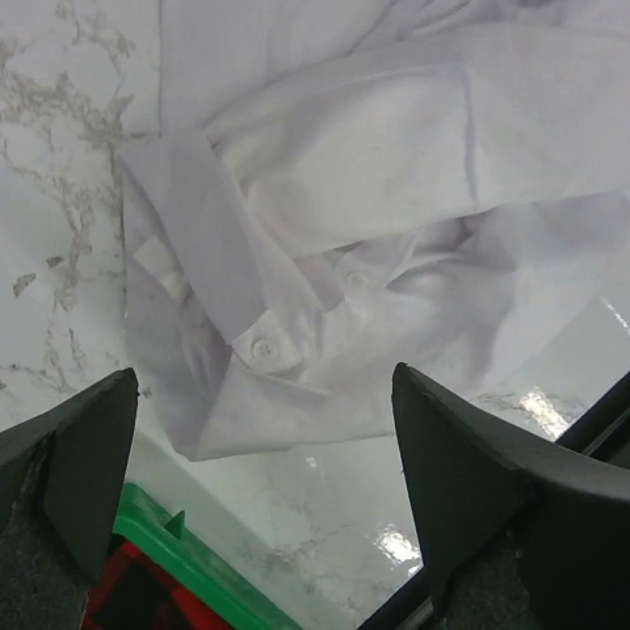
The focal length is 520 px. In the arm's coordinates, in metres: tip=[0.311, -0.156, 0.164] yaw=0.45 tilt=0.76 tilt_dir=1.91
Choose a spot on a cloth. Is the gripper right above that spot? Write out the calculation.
Cloth: at (379, 184)
Going straight down, the gripper lands at: (246, 333)
Offset right in the picture ~ 0.068 m
Offset up in the picture ~ 0.069 m
Picture right, in the arm's axes = (cos(yaw), sin(yaw)) = (cos(0.45), sin(0.45)) = (0.900, 0.435)
Picture up, in the arm's axes = (-sin(yaw), cos(yaw)) = (-0.435, 0.900)
Move = offset right * picture right + offset up * picture up = 0.068 * (0.900, 0.435) + 0.069 * (-0.435, 0.900) = (0.031, 0.092) m
New position = tip + move = (0.311, -0.156) + (0.031, 0.092) = (0.342, -0.064) m
Distance to move = sqrt(0.031**2 + 0.092**2) = 0.097 m
Lined up (within 0.02 m)? 0.097 >= 0.02, so no
